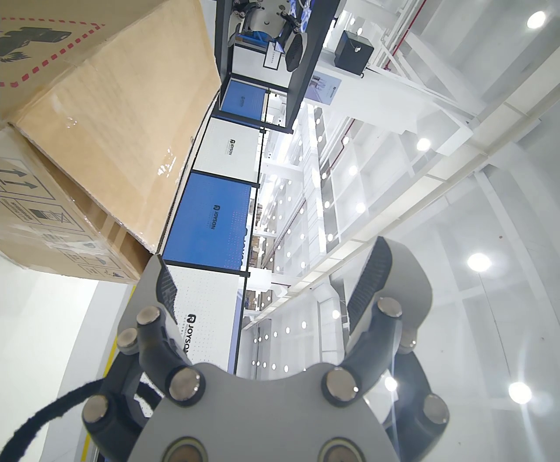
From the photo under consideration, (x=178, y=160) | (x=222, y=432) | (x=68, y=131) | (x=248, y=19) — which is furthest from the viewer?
(x=248, y=19)

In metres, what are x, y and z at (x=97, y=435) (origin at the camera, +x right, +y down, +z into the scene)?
(-0.058, 0.068, 0.066)

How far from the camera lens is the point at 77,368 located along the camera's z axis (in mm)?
1402

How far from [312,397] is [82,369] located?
215.3cm

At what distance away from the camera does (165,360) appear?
72mm

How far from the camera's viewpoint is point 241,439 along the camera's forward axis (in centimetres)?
6.2

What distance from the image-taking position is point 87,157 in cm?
11.3

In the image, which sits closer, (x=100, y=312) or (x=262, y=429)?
(x=262, y=429)

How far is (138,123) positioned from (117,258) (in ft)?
0.374

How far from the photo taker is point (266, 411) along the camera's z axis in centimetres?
6.4

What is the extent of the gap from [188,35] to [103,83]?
6.94 inches

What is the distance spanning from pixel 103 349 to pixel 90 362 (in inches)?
6.20

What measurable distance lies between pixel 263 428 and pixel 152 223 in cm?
16.4

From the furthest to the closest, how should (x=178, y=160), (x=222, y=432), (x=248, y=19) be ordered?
(x=248, y=19), (x=178, y=160), (x=222, y=432)

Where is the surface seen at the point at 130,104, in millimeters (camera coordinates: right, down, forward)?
(-101, -93, 146)

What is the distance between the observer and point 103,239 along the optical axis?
156 millimetres

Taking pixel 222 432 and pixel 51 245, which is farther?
pixel 51 245

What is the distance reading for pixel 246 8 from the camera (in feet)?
1.055

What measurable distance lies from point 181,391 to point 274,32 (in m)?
0.510

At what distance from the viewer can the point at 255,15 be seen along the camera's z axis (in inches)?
13.08

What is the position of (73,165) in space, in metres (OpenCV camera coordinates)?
(-0.101, -0.035, 0.104)

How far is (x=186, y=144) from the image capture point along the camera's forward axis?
237 mm
